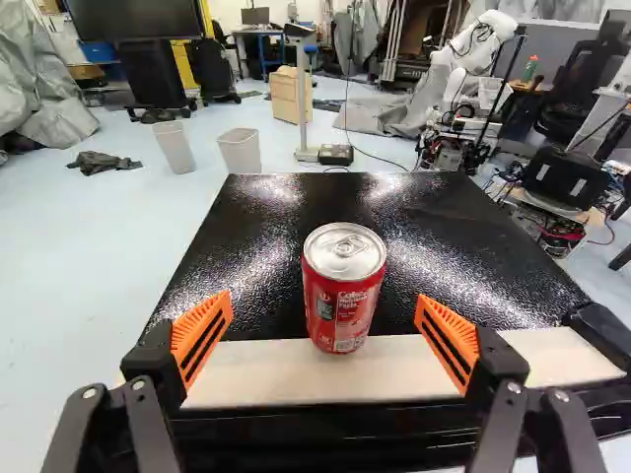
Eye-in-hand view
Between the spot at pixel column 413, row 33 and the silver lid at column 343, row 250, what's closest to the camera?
The silver lid at column 343, row 250.
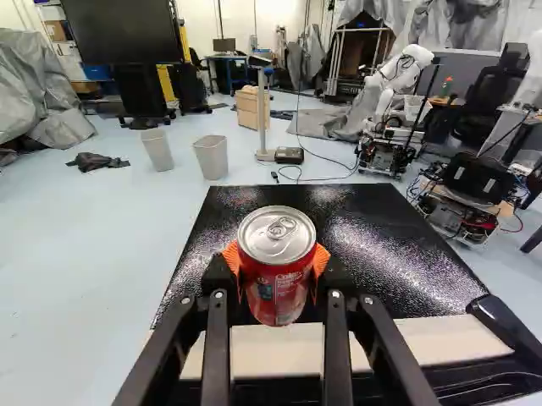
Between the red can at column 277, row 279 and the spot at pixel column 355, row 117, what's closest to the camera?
The red can at column 277, row 279.
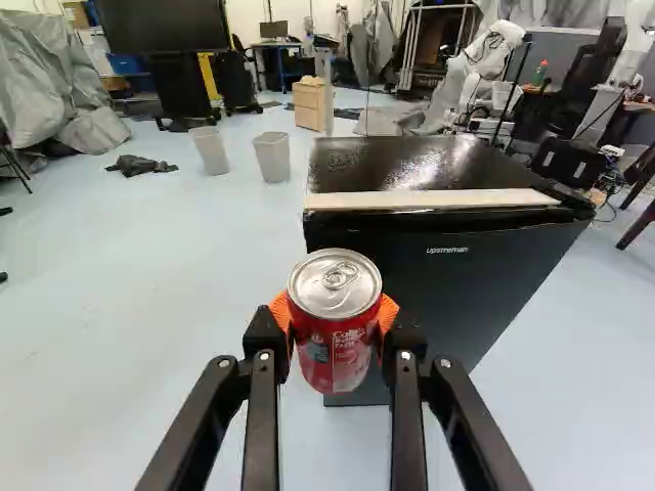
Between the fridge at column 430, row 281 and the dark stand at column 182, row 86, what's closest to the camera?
The fridge.
